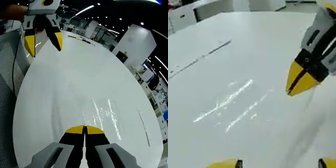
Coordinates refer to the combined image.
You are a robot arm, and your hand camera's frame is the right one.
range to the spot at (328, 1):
16.8 cm
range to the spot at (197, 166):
26.8 cm
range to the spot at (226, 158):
27.4 cm
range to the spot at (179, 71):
58.8 cm
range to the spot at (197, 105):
40.8 cm
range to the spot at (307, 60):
25.4 cm
